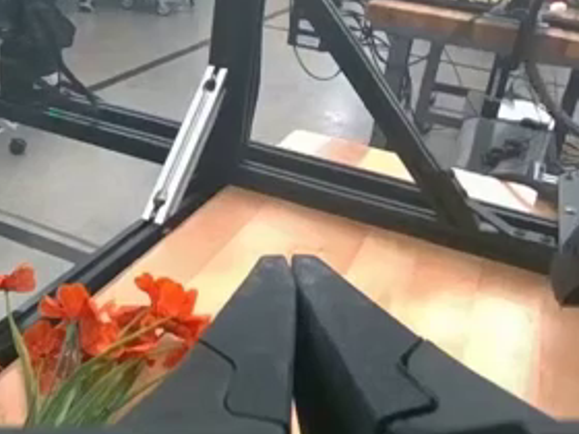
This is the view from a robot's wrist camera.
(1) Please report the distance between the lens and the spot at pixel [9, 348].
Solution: Close to 37.8 centimetres.
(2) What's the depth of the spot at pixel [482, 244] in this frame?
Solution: Looks like 56.8 centimetres.
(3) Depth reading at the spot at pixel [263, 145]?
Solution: 65.2 centimetres or so.
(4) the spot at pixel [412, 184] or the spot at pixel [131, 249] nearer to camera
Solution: The nearer one is the spot at pixel [131, 249].
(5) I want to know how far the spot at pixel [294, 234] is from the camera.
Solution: 55.6 centimetres, roughly.
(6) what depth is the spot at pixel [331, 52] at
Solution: Estimated at 55.2 centimetres.
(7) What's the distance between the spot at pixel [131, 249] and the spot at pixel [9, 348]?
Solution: About 13.6 centimetres.
